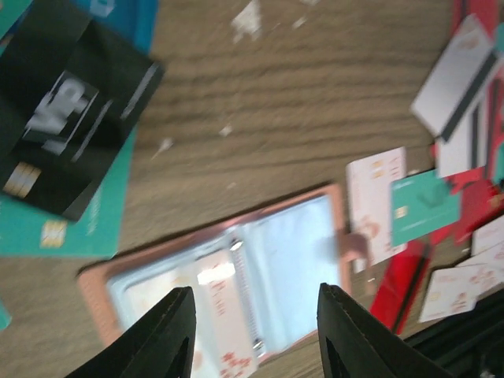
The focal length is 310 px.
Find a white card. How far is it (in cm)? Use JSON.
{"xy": [372, 175], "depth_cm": 22.0}
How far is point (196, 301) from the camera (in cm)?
16.3
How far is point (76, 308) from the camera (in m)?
0.15
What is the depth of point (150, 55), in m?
0.14
